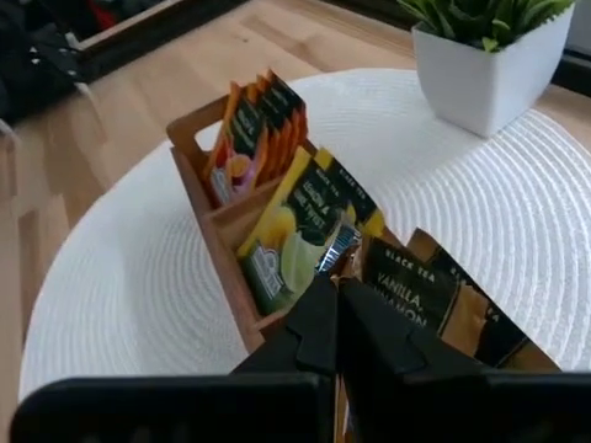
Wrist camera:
Farther one, pixel x=148, y=129 or pixel x=564, y=151? pixel x=148, y=129
Compute the depth of the white pot @ x=493, y=62 in camera coordinates. Report lengths in mm. 212 millimeters
Estimate how far from the lens pixel x=8, y=171 is. Report lengths in mm. 431 millimeters
Range to pixel x=303, y=138 in mm? 221 millimeters
Quick one: depth of pixel x=454, y=219 in mm? 230 millimeters
In this picture, how far from the camera is pixel x=457, y=101 in mm? 260 millimeters
